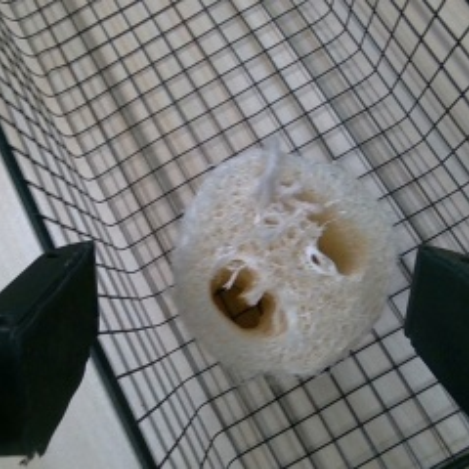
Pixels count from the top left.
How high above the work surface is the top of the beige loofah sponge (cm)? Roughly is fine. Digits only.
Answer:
9
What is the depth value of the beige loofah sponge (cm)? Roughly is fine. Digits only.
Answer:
11
